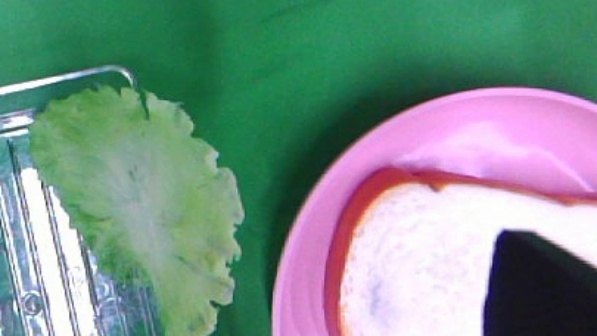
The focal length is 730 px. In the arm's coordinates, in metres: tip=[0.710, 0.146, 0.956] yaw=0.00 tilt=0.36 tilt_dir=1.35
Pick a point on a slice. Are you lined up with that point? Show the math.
Slice: pixel (414, 233)
Spot straight below the gripper: (153, 172)
Error right in the picture ≈ 0.117 m
Error up in the picture ≈ -0.031 m
Picture right, in the arm's axes = (cos(yaw), sin(yaw)) = (cos(0.00), sin(0.00)) = (1.000, 0.000)
Picture up, in the arm's axes = (-sin(yaw), cos(yaw)) = (0.000, 1.000)
Move = error right × picture right + error up × picture up = 0.117 × (1.000, 0.000) + (-0.031) × (0.000, 1.000) = (0.117, -0.031) m
Target = tip + move = (0.710, 0.146) + (0.117, -0.031) = (0.827, 0.115) m
Length of the move = √(0.117² + (-0.031)²) = 0.121 m
Lined up (within 0.02 m)? 0.121 ≥ 0.02, so no
